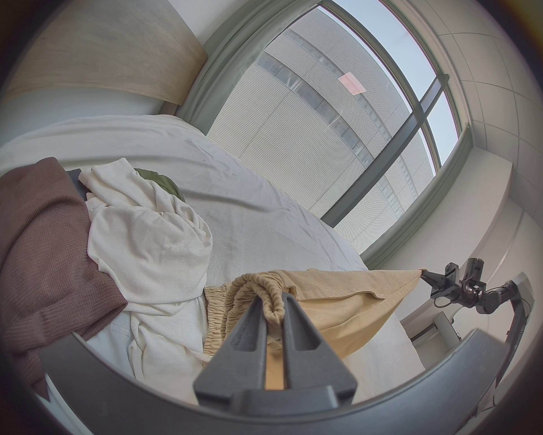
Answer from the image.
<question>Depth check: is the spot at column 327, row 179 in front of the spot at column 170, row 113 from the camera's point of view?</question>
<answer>No.</answer>
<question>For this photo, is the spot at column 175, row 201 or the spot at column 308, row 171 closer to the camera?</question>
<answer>The spot at column 175, row 201.</answer>
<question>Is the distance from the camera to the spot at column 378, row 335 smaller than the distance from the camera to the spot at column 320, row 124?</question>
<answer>Yes.</answer>
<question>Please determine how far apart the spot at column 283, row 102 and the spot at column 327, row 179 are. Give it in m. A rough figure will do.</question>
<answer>0.77 m.</answer>
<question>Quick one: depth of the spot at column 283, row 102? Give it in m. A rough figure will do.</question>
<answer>0.94 m.</answer>
